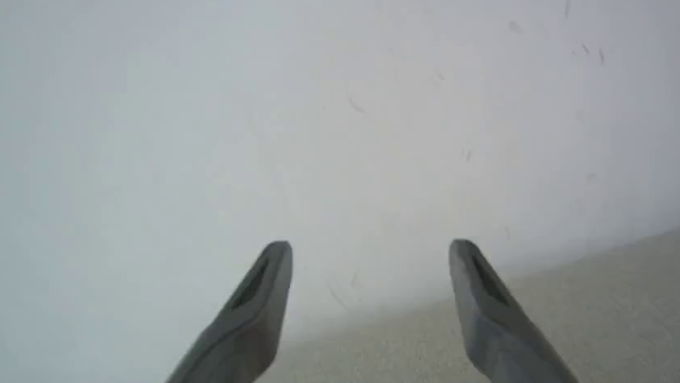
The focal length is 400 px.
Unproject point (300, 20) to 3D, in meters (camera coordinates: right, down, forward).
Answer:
(-0.041, -0.180, 0.426)

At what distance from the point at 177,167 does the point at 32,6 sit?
0.693 feet

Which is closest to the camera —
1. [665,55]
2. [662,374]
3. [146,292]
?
[662,374]

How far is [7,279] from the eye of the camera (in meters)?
0.561

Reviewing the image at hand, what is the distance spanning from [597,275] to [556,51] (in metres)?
0.254

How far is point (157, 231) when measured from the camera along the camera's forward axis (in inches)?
20.95

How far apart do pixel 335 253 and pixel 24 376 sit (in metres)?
0.516

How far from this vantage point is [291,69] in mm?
446

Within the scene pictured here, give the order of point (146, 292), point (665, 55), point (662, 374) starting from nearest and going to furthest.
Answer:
point (662, 374), point (665, 55), point (146, 292)

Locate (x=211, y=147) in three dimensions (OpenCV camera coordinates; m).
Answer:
(-0.149, -0.052, 0.485)

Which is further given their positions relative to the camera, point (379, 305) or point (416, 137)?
point (379, 305)

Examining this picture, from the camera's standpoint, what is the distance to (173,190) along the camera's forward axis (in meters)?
0.508

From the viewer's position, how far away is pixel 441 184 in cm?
50.3

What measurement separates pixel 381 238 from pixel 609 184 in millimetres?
317

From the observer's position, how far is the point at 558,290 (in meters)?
0.362

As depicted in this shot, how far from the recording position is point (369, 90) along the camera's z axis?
454 mm

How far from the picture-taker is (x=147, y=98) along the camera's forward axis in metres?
0.462

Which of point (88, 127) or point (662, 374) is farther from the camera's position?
point (88, 127)

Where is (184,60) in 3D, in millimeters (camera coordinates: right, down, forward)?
(-165, -140, 445)

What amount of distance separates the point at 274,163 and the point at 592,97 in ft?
1.295

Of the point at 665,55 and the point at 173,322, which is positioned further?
the point at 173,322

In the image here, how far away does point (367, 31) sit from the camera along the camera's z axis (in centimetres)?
42.8

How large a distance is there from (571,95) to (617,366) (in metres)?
0.316
